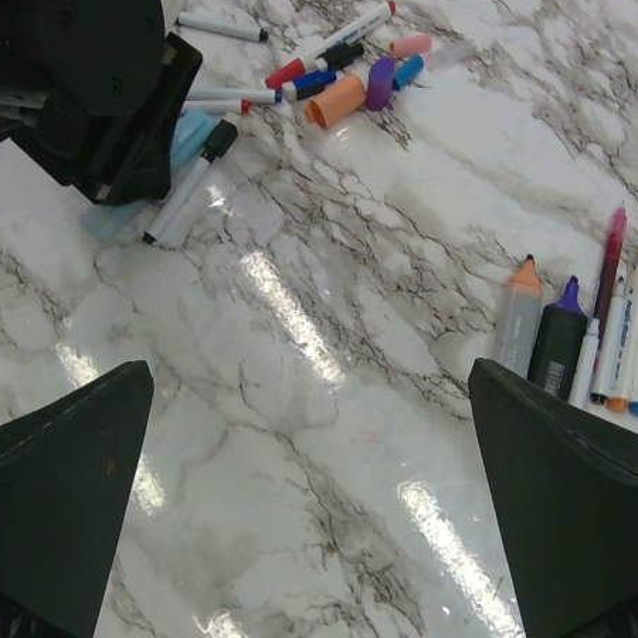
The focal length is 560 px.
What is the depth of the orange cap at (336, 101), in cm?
39.7
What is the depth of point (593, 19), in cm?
44.1
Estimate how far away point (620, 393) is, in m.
0.334
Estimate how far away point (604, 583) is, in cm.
7.7
